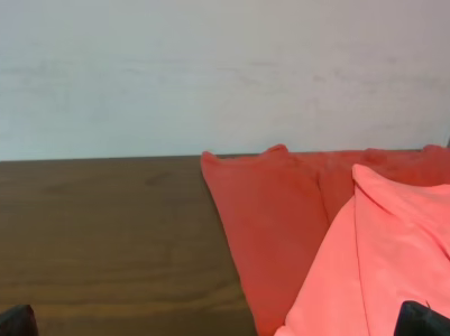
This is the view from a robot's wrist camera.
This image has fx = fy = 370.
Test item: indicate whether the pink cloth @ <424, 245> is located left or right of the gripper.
right

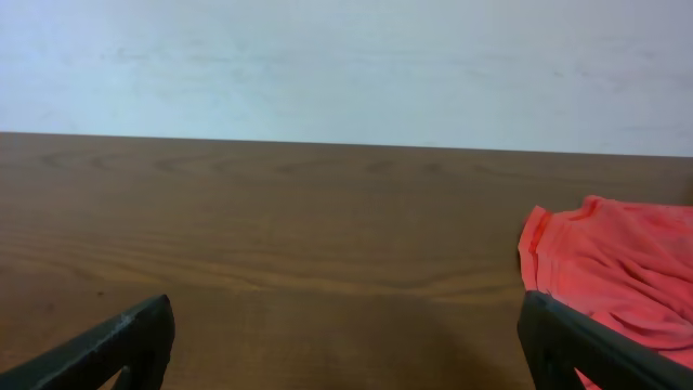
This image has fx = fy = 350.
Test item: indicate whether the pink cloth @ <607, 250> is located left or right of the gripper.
right

